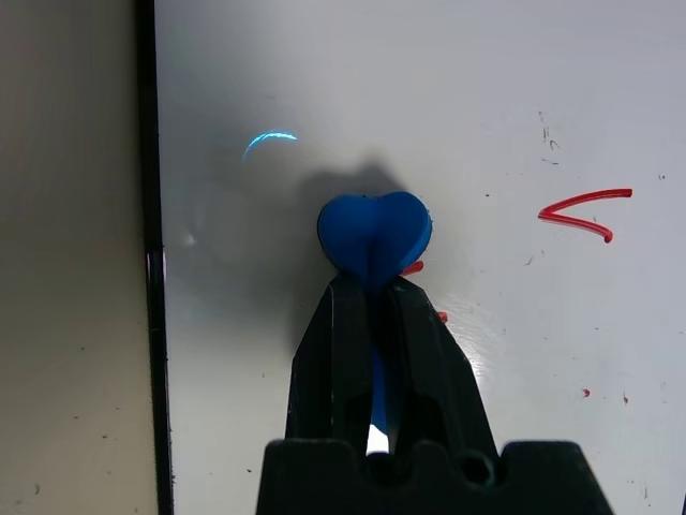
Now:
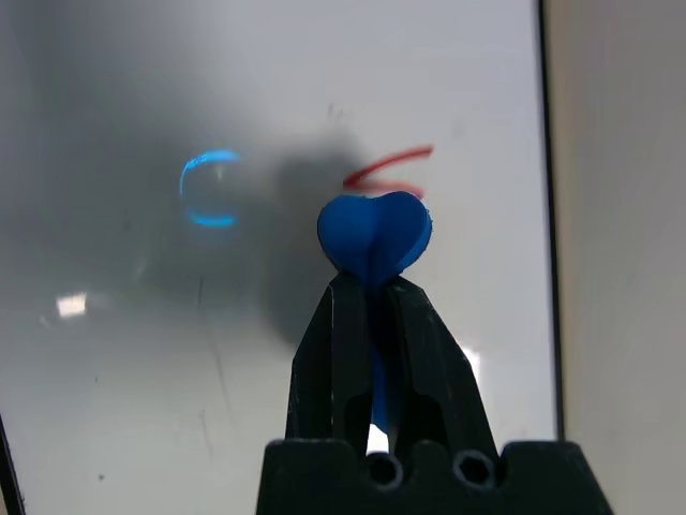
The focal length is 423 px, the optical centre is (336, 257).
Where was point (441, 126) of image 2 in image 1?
[638, 161]
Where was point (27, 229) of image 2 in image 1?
[202, 204]
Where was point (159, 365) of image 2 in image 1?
hidden
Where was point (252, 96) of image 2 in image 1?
[456, 98]
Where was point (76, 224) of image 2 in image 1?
[252, 207]
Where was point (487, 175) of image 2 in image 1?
[672, 220]
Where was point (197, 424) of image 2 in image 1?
hidden
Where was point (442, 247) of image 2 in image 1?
[609, 288]
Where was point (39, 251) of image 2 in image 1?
[210, 230]
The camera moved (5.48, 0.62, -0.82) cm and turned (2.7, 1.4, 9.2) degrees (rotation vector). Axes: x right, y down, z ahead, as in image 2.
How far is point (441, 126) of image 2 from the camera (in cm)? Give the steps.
Same point in image 1: (638, 161)
Lens distortion: small
With the camera's turn undone = (638, 161) rotated by (-2.7, -1.4, -9.2) degrees = (602, 138)
Parallax in x = 602 - 441 = 161 px
Pixels from centre = 602 - 336 = 266 px
Depth = (focal length * move right - pixels from centre * move ahead) / parallax = (423 * 5.48 - 266 * (-0.82)) / 161 = (2318.04 - (-218.12)) / 161 = 2536.16 / 161 = 15.8 cm
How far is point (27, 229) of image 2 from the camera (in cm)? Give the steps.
Same point in image 1: (202, 204)
Lens distortion: small
With the camera's turn undone = (202, 204) rotated by (-2.7, -1.4, -9.2) degrees = (186, 247)
Parallax in x = 186 - 27 = 159 px
Pixels from centre = 186 - 336 = -150 px
Depth = (focal length * move right - pixels from centre * move ahead) / parallax = (423 * 5.48 - (-150) * (-0.82)) / 159 = (2318.04 - 123) / 159 = 2195.04 / 159 = 13.8 cm
